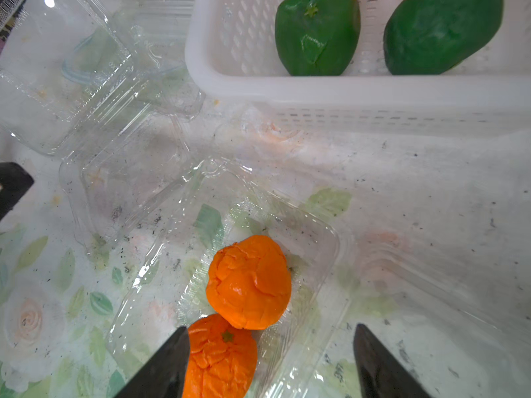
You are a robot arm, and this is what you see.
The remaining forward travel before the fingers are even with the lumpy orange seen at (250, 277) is 6.1 centimetres.
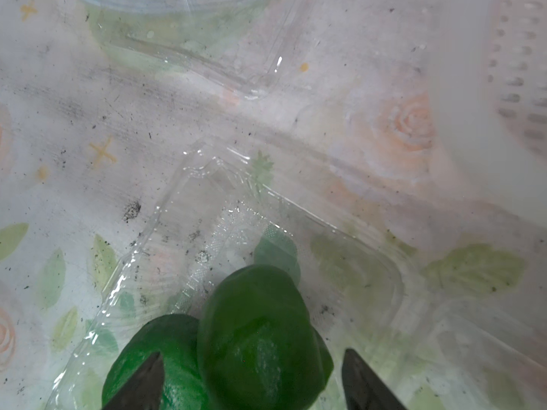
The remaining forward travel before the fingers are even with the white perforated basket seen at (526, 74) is 10.8 centimetres.
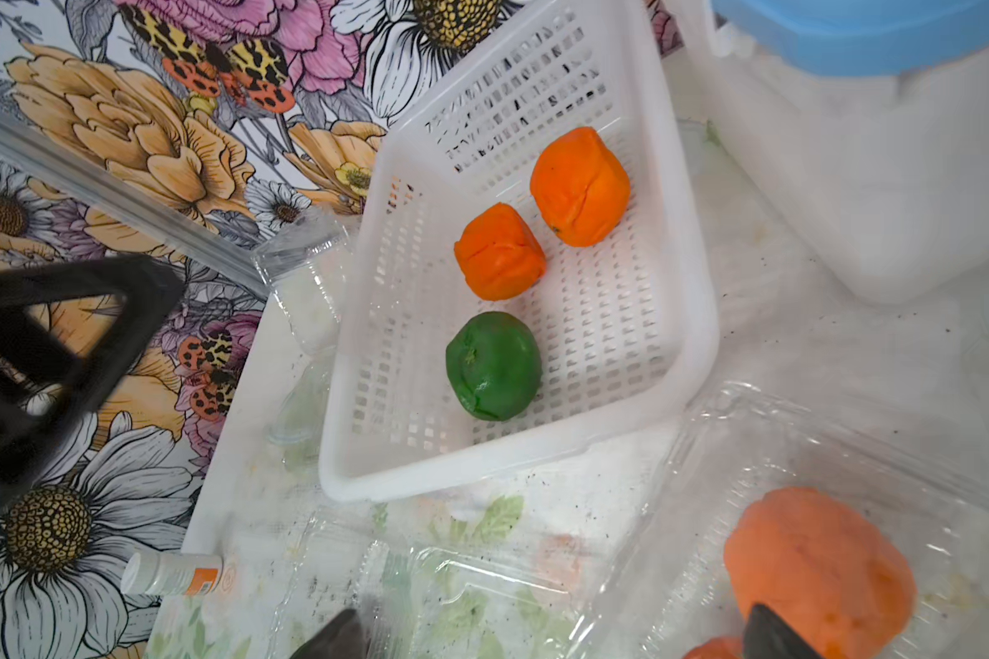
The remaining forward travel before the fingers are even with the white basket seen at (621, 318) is 23.9 centimetres.
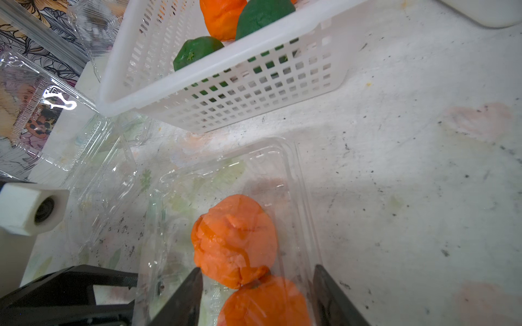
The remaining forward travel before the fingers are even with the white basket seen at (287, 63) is 10.1 centimetres.
